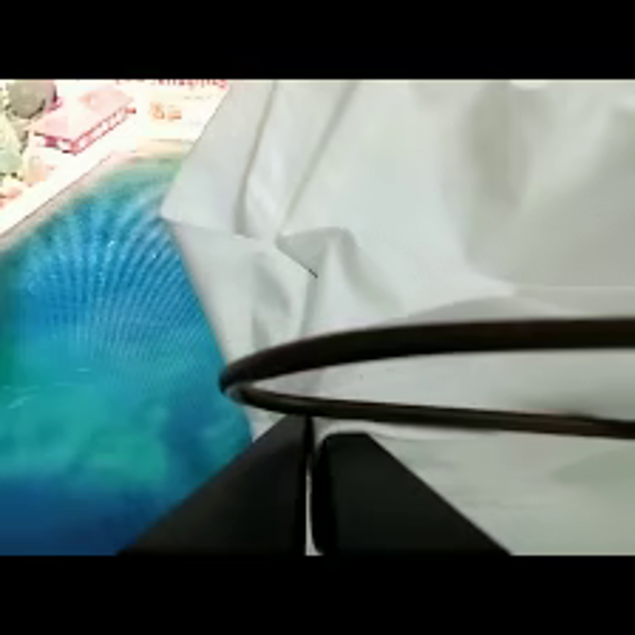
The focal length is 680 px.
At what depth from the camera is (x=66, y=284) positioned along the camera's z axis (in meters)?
0.307

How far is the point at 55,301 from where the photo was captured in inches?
12.03

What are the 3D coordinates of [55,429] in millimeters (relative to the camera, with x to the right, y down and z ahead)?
(-109, 46, 308)

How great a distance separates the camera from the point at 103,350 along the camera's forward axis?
315 mm

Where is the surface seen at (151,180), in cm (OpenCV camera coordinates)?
(-6.8, -7.0, 31.9)

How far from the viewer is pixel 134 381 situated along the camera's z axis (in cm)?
32.1

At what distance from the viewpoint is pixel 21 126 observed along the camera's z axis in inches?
11.51

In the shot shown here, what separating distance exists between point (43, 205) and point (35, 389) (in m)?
0.082

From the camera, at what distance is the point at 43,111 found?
0.296 meters

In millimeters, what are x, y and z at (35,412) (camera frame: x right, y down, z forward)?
(-117, 38, 305)

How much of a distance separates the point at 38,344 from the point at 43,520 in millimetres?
79

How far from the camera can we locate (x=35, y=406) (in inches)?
11.99

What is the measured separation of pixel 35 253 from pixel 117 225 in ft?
0.126

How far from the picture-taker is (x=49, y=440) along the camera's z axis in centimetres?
30.7

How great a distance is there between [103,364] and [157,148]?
10.4 cm

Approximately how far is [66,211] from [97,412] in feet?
0.304

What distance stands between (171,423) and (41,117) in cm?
15.0

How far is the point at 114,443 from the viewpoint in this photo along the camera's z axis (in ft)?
1.041
